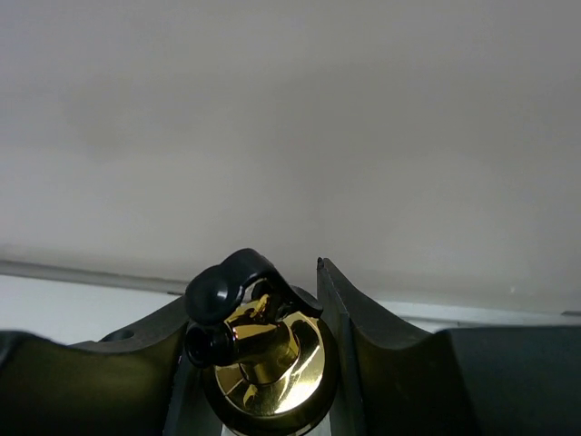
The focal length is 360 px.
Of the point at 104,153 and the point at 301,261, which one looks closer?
the point at 104,153

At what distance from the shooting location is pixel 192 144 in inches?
12.77

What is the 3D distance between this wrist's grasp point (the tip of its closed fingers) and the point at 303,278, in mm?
314

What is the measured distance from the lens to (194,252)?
1.490 ft

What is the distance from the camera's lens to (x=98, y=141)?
0.338 m

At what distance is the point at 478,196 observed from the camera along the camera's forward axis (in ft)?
1.047

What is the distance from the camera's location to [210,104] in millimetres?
290

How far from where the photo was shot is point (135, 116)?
1.013 feet

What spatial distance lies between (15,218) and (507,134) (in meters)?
0.560

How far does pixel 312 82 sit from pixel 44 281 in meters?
0.497

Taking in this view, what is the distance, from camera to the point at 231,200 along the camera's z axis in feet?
1.219

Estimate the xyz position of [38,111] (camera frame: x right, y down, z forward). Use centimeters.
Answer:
(-22.9, -9.9, 32.1)

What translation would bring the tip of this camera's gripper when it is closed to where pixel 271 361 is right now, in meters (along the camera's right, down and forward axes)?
(0.001, 0.011, -0.072)

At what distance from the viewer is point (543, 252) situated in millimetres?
361

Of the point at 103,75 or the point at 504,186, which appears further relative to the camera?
the point at 504,186

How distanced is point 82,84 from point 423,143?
282 millimetres

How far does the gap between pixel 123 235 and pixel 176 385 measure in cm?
43.3

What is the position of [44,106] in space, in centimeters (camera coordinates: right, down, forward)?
(-22.1, -10.1, 31.5)

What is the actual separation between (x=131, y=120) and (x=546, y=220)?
1.266ft

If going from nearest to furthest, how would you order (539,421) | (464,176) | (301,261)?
(539,421) < (464,176) < (301,261)

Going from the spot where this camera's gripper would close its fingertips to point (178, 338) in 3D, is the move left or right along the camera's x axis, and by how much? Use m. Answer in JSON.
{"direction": "left", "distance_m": 0.018}

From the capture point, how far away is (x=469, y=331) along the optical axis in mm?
34

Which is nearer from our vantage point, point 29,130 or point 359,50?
point 359,50

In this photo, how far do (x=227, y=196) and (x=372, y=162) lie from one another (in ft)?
0.495

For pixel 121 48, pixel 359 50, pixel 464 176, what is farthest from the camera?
pixel 464 176

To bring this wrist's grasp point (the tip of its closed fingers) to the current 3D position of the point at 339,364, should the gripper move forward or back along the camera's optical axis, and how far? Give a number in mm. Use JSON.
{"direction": "back", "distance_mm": 68}

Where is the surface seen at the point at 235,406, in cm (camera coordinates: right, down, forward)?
(-1.2, 4.0, 7.7)
